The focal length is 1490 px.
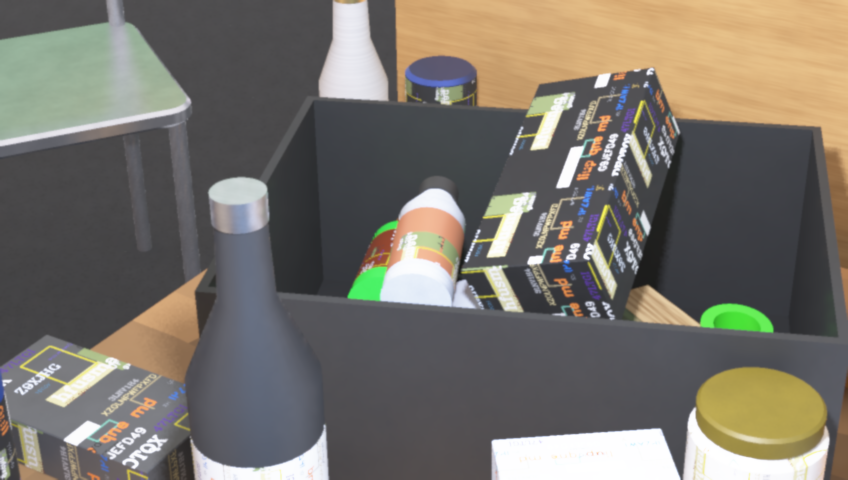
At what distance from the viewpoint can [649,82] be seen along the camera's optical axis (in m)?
1.047

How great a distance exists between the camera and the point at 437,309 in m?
0.911

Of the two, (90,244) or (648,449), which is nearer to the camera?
(648,449)

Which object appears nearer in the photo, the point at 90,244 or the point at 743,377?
the point at 743,377

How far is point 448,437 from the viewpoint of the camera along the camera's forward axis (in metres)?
0.955

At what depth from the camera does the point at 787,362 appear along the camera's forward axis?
884mm

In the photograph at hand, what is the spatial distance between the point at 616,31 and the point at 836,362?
539mm

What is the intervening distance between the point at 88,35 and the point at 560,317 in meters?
1.868

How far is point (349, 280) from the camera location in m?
1.261

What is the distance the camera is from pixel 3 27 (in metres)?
3.884

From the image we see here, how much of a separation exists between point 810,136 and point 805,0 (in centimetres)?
16.5

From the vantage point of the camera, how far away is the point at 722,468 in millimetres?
836

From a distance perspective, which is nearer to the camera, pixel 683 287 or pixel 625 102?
pixel 625 102

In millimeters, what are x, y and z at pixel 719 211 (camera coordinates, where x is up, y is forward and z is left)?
(22, 1170, -232)

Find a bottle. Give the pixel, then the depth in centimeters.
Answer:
[252, 359], 78.9 centimeters

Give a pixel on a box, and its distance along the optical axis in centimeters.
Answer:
[575, 198], 98.1 centimeters

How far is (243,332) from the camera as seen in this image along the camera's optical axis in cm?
78.7

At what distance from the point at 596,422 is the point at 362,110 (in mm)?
366

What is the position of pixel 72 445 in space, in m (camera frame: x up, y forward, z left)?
(-0.140, 1.013, 0.239)
